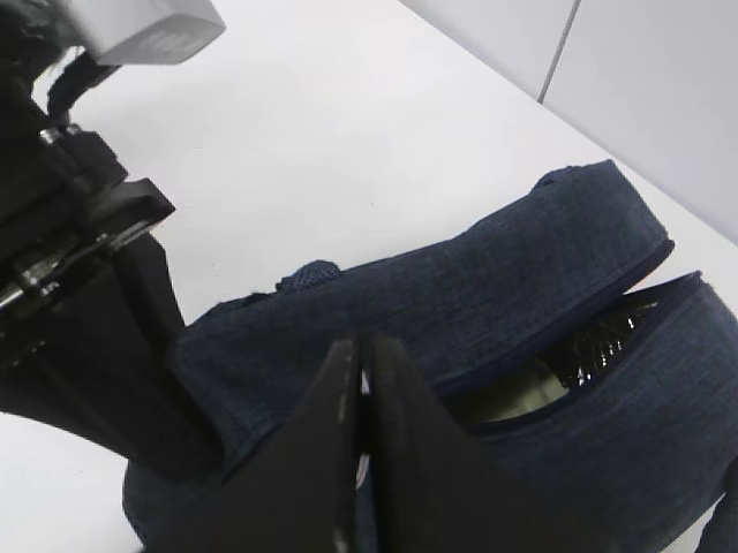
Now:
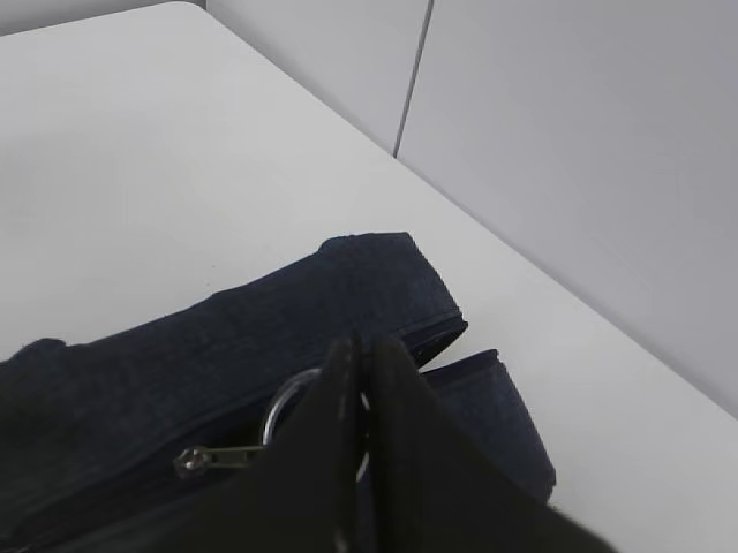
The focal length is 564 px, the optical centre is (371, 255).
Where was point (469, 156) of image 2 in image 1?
[631, 105]
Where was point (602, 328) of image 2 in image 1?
out of view
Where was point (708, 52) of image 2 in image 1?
out of view
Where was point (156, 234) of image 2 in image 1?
[318, 177]
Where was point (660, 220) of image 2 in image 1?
out of view
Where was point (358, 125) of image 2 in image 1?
[502, 76]
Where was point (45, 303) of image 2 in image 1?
[228, 234]
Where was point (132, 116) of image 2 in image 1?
[287, 67]
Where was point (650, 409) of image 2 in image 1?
out of view
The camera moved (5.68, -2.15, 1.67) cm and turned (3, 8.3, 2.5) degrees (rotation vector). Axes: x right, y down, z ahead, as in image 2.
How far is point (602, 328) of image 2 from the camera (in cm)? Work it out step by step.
In image 1: out of view, so can't triangulate
Estimated depth ≈ 46.5 cm
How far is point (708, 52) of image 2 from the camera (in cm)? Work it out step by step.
In image 1: out of view, so can't triangulate
Estimated depth ≈ 34.2 cm
